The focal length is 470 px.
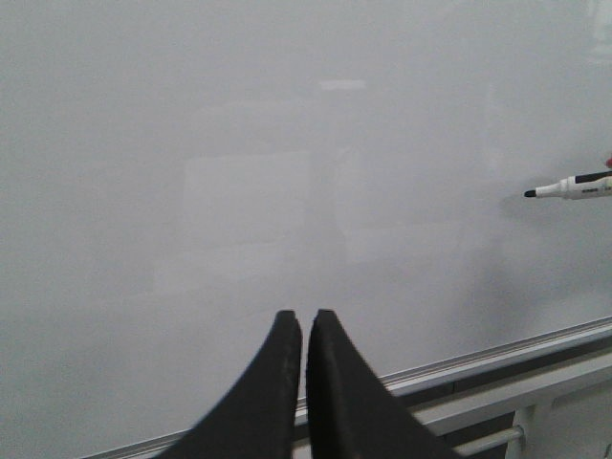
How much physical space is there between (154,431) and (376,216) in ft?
0.620

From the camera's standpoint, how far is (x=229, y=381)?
11.67 inches

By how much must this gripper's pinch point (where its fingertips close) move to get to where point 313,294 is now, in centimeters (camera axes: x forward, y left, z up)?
(17.9, -0.4, -1.9)

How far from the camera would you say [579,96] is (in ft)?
1.026

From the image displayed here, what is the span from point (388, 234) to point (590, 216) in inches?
6.81

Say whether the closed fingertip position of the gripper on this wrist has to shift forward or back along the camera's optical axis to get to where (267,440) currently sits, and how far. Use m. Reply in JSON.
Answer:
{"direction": "back", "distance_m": 0.053}

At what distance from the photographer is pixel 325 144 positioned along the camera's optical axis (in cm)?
26.2

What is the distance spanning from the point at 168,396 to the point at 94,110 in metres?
0.172

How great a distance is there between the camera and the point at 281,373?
8.3 cm

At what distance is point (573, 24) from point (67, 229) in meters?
0.309

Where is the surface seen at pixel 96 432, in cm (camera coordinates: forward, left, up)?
(27.7, 12.2, -12.9)

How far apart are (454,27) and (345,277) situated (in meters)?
0.159

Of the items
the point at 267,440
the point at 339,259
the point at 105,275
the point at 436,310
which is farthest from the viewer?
the point at 436,310

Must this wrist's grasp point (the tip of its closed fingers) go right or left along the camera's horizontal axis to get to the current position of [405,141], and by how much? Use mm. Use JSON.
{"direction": "right", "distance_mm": 59}

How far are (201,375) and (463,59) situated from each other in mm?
242

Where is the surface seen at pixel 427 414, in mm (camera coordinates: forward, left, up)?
(380, -97, -163)

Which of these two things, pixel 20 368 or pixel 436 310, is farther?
pixel 436 310

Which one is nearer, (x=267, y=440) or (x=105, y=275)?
(x=267, y=440)

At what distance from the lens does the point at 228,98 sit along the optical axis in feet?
0.769

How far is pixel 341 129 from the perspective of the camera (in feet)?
0.858

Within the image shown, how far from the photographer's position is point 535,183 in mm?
327

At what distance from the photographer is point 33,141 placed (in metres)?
0.212

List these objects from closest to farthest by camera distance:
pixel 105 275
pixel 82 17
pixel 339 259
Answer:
1. pixel 82 17
2. pixel 105 275
3. pixel 339 259

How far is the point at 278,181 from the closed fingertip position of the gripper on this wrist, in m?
0.152

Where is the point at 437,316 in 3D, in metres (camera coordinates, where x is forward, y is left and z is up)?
(0.341, -0.094, -0.077)

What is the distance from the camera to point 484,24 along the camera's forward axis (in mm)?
269

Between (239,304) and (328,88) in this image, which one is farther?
(239,304)
